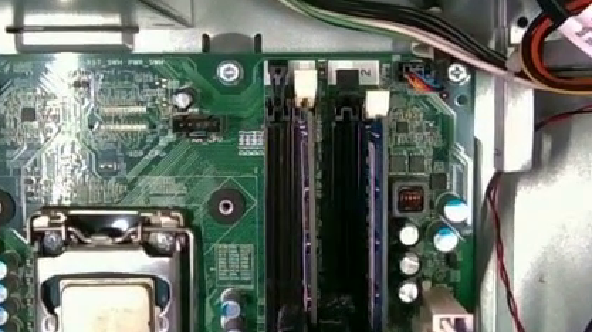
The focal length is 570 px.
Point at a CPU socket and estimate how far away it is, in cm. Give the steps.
Position in the image: (115, 274)
Edges: (34, 311), (195, 308)
Span in pixels = √((195 − 34)² + (311 − 308)²) = 161 px
True span ≈ 5.1 cm
Depth = focal length × true span ÷ span in pixels = 570 × 5.1 ÷ 161 = 18.1 cm
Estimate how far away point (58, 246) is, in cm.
18.0
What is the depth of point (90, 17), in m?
0.16
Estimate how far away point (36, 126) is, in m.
0.18
